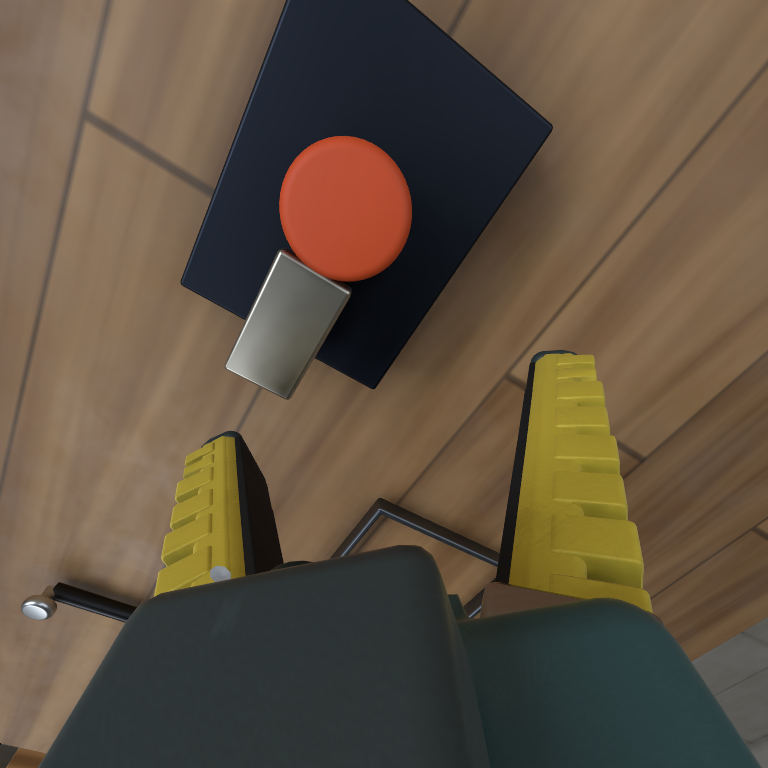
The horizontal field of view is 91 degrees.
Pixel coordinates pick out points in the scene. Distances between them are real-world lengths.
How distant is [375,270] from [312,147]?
0.134ft

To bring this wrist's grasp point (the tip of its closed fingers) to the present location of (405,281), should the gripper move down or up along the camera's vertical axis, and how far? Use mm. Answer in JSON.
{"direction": "up", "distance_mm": 60}

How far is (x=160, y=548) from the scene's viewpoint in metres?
0.28

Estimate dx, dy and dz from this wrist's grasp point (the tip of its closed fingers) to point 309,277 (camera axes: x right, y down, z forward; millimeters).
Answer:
(-28, -54, -6)

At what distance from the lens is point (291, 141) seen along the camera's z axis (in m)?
0.14

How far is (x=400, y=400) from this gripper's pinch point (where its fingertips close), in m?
0.09

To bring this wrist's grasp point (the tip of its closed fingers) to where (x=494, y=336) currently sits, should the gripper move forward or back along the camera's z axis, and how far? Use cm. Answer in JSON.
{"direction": "forward", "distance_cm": 6.9}

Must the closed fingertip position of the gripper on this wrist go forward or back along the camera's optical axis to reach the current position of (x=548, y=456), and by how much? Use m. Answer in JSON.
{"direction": "back", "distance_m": 0.058}

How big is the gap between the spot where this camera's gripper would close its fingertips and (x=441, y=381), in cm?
8.9

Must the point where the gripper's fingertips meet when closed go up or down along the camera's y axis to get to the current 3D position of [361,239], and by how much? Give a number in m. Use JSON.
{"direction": "up", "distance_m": 0.064}

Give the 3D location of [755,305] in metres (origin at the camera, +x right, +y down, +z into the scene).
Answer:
(0.203, -0.043, 0.204)

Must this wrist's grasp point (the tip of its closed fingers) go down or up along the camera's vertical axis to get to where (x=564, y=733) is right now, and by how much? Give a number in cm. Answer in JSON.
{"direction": "down", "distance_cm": 1.8}

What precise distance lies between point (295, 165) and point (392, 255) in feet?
0.13

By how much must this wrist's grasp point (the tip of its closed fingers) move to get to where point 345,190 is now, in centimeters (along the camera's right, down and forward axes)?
(-1.3, -7.7, -2.4)

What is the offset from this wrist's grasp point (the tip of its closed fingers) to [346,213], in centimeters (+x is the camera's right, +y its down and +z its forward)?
(-1.3, -7.1, -2.1)

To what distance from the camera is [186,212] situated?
0.18 meters

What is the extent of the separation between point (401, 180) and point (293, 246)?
4.1 centimetres

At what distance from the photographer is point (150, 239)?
0.19 m

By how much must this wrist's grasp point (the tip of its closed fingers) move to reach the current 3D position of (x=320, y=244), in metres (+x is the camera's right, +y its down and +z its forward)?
(-0.023, -0.062, -0.017)

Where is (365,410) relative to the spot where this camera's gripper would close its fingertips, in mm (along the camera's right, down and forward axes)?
(-13, 1, 89)
